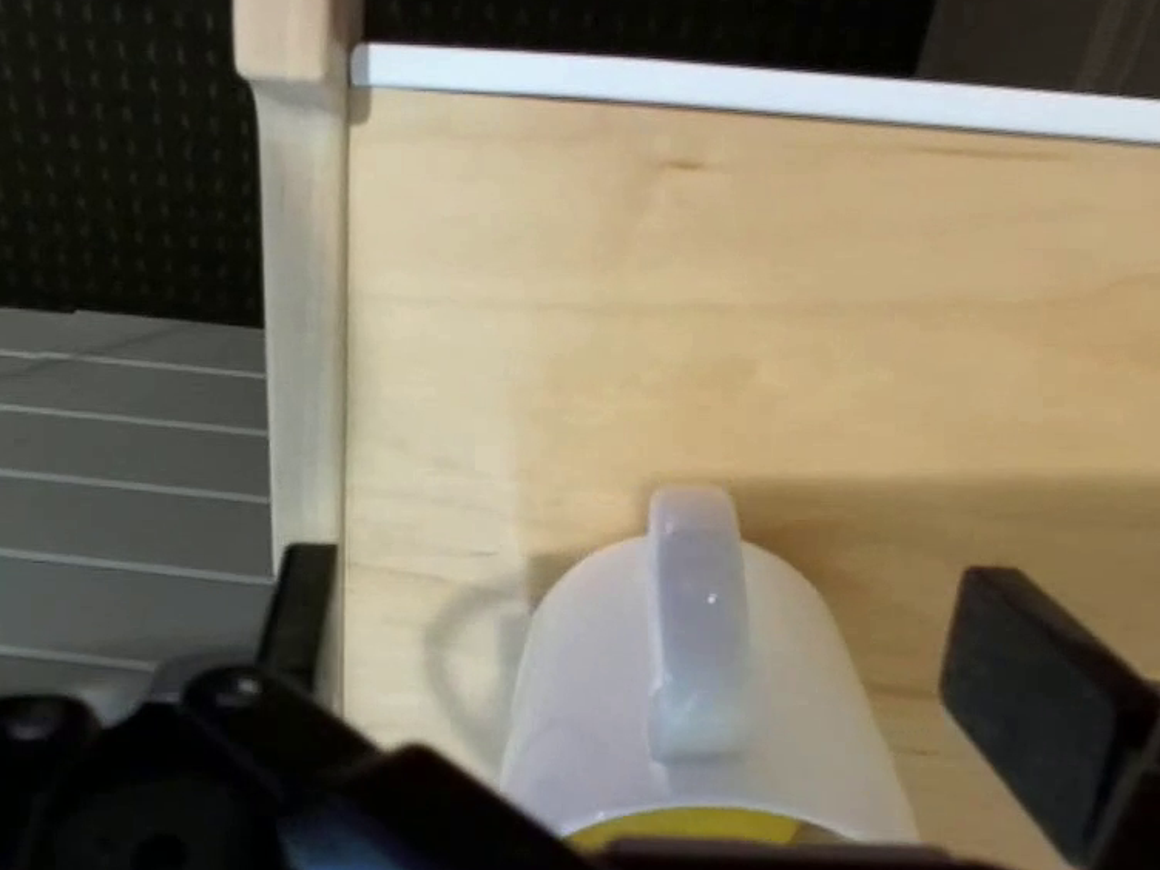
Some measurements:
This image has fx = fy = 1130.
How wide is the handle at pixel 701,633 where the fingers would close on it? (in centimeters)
2.0
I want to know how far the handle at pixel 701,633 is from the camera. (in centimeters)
23.5
